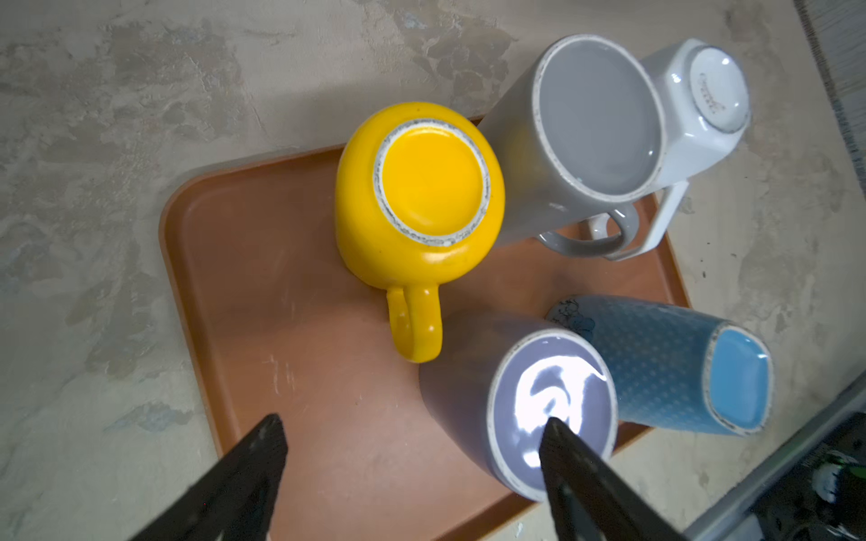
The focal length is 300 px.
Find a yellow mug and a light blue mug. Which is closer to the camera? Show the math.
Yellow mug: at (419, 199), depth ≈ 12.7 cm
Light blue mug: at (690, 367), depth ≈ 15.3 cm
Compare the depths: 12.7 < 15.3
Closer: yellow mug
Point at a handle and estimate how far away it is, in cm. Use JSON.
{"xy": [413, 301], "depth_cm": 14.1}
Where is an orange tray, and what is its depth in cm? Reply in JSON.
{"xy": [287, 331], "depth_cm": 19.8}
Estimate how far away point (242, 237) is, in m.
0.198
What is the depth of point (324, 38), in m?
0.230
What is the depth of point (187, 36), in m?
0.206
